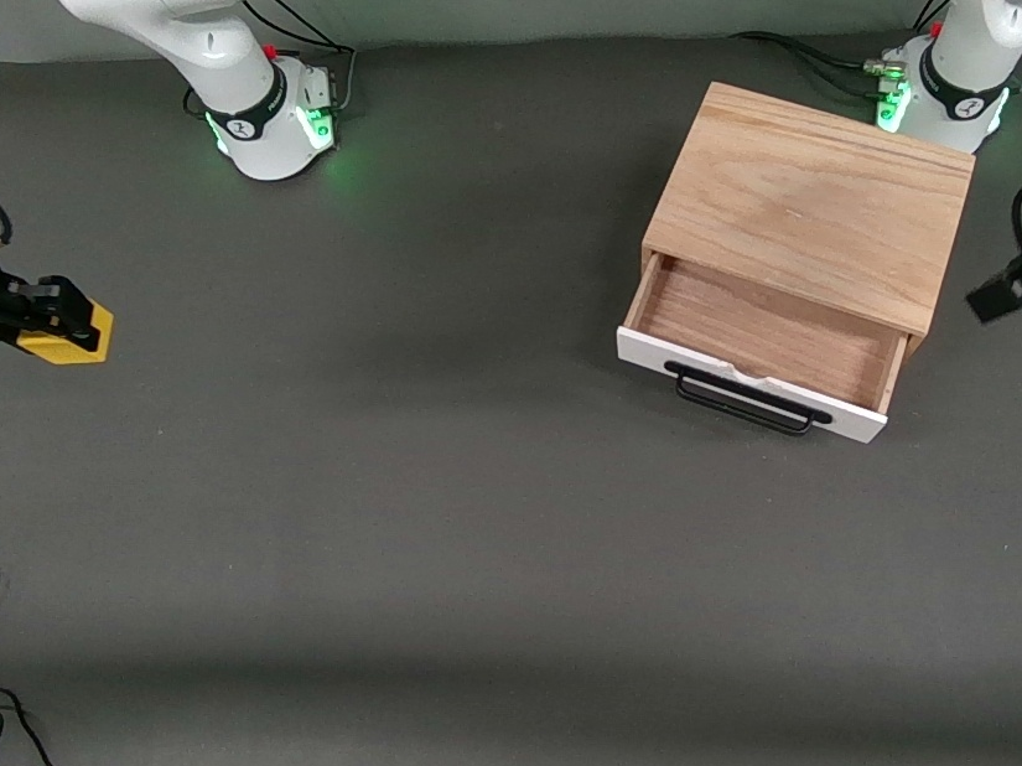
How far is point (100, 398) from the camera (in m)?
1.150
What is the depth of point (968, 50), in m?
1.047
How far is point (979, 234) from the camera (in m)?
1.177
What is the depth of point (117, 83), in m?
1.353
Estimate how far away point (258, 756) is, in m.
0.973
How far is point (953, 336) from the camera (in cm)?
112.6
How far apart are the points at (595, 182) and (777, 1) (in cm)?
42.2
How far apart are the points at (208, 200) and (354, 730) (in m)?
0.829
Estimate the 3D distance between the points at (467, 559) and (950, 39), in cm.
92.9
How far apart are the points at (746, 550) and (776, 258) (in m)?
0.370
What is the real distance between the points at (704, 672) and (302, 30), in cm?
118.3
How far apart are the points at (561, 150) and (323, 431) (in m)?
0.558
